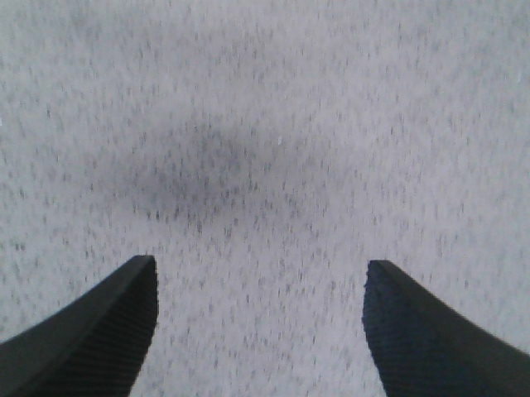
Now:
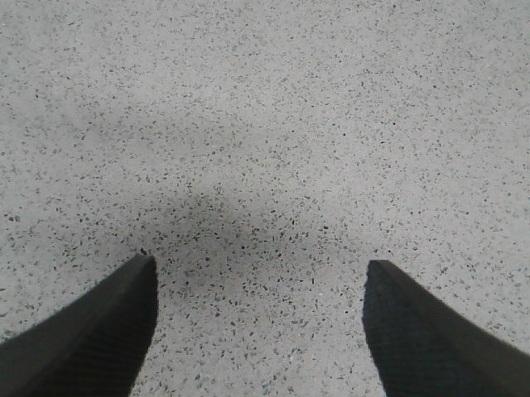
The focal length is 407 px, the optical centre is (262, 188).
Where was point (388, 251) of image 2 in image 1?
hidden
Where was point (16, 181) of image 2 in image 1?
[24, 207]
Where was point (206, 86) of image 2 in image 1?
[227, 117]
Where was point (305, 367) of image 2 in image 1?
out of view
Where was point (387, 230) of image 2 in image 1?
hidden
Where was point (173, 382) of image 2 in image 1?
out of view
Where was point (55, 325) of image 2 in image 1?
on the gripper
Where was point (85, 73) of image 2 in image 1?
[101, 89]
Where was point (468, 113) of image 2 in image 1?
[497, 174]
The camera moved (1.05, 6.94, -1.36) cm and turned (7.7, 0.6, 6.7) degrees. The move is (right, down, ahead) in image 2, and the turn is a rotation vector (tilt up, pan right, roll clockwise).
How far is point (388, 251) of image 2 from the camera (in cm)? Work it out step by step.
Match in image 1: hidden, so can't triangulate
Depth by eye ≈ 27.0 cm
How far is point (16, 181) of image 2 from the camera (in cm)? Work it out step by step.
Match in image 1: (24, 207)
Lens distortion: small
Corrected for the turn = (24, 207) rotated by (-7.7, -0.6, -6.7) degrees = (21, 292)
Shift in y = 292 - 181 = 111 px
Pixels from centre = 292 - 188 = 104 px
Depth = (focal length * move down - pixels from centre * move ahead) / shift = (407 * 6.94 - 104 * (-1.36)) / 111 = (2824.58 - (-141.44)) / 111 = 2966.02 / 111 = 26.7 cm
